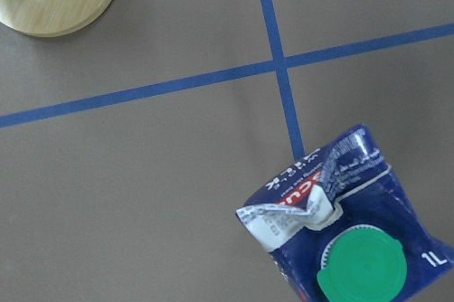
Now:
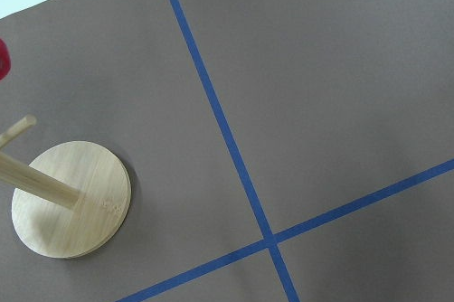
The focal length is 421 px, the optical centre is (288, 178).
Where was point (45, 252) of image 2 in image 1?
[10, 24]
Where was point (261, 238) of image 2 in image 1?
[270, 59]
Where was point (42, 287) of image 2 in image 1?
[5, 66]
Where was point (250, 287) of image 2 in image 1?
[248, 110]
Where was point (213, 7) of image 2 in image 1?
out of view
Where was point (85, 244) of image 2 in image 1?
[60, 22]
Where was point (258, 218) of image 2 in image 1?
[270, 34]
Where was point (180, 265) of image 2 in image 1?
[171, 70]
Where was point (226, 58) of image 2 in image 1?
out of view
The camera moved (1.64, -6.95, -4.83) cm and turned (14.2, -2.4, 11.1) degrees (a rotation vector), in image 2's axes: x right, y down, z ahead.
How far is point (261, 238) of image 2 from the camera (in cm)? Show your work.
Match in image 1: (270, 59)
Lens distortion: small
With the camera's turn undone = (270, 59) rotated by (-14.2, 2.4, -11.1) degrees = (276, 170)
Disparity in y = 170 - 238 = -68 px
Pixels from centre = 170 - 178 = -8 px
Depth = (focal length * move down - pixels from centre * move ahead) / disparity = (421 * (-6.95) - (-8) * (-4.83)) / (-68) = (-2925.95 - 38.64) / (-68) = -2964.59 / (-68) = 43.6 cm
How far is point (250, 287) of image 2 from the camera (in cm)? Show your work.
Match in image 1: (248, 110)
Lens distortion: small
With the camera's turn undone = (248, 110) rotated by (-14.2, 2.4, -11.1) degrees = (264, 222)
Disparity in y = 222 - 287 = -65 px
Pixels from centre = 222 - 178 = 44 px
Depth = (focal length * move down - pixels from centre * move ahead) / disparity = (421 * (-6.95) - 44 * (-4.83)) / (-65) = (-2925.95 - (-212.52)) / (-65) = -2713.43 / (-65) = 41.7 cm
